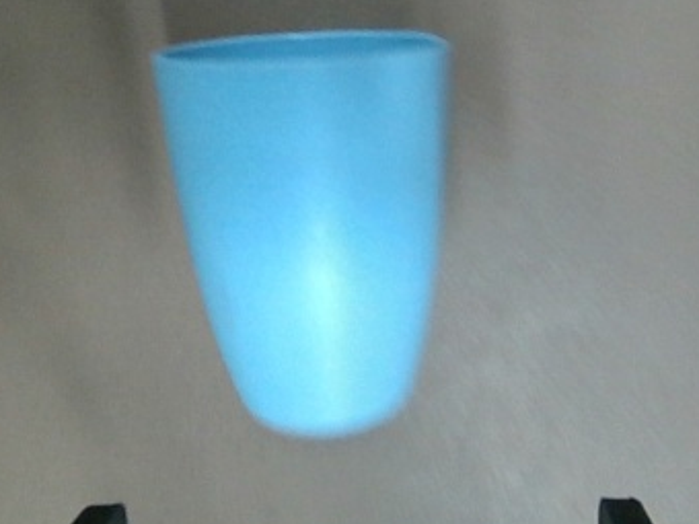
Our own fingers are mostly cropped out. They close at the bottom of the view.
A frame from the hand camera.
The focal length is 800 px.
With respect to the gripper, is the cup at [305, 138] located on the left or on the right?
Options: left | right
left
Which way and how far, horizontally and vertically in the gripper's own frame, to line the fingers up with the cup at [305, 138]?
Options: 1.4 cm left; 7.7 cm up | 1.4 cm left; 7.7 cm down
1.4 cm left; 7.7 cm up
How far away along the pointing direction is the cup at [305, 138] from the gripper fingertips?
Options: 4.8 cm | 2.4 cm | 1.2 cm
2.4 cm
